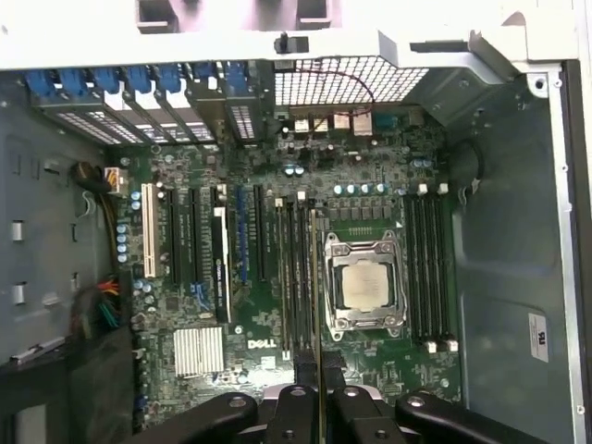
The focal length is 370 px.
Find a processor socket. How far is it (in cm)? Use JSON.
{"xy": [364, 295], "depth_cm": 34.4}
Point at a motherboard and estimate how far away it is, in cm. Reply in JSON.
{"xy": [265, 252], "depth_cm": 34.7}
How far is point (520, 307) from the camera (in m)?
0.261
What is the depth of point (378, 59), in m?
0.239
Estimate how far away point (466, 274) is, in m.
0.339
